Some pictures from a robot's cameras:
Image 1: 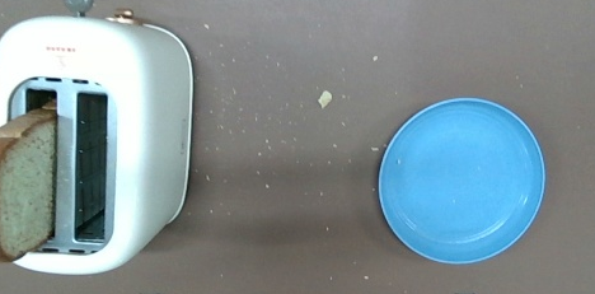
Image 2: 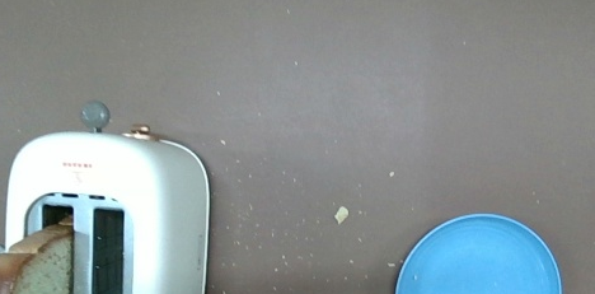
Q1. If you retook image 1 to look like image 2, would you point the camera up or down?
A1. up

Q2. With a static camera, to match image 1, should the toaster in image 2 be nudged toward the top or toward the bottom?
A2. toward the top

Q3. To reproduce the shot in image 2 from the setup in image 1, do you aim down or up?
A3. up

